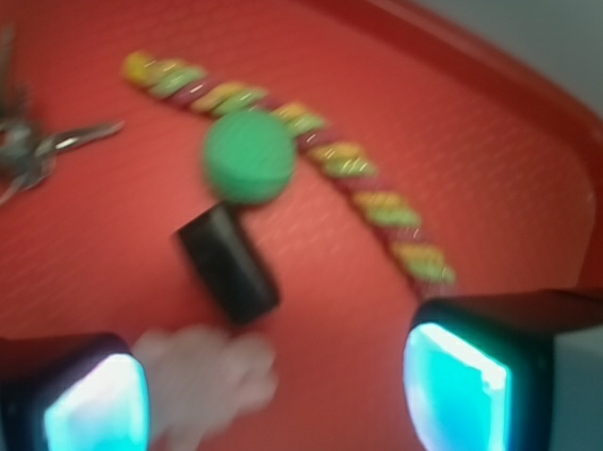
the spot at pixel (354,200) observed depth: 0.171 m.
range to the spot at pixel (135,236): 0.155 m.
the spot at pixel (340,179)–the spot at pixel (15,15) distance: 0.189 m.
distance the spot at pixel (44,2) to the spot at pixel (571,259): 0.310 m.
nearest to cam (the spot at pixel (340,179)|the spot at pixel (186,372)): The spot at pixel (186,372).
